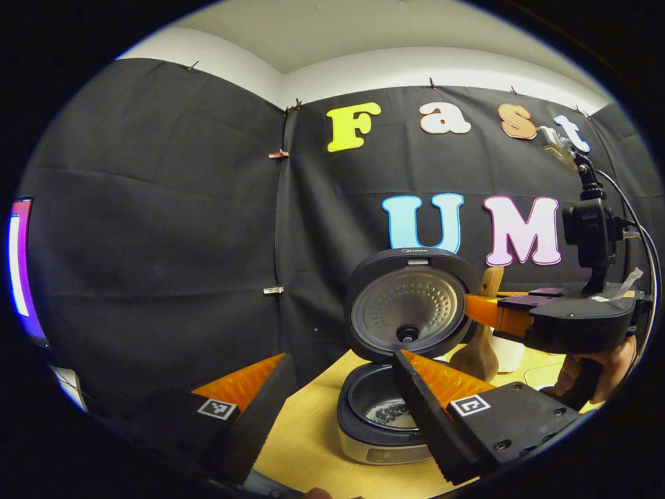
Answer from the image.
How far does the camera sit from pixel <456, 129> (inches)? 29.7 in
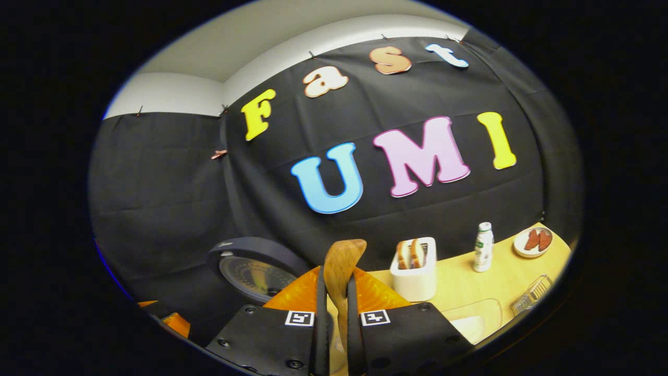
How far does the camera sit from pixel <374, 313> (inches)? 2.5 in
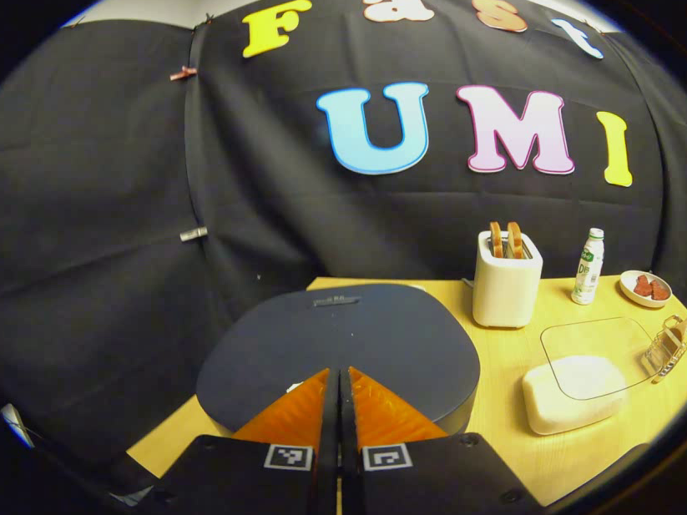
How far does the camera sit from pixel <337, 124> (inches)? 27.5 in
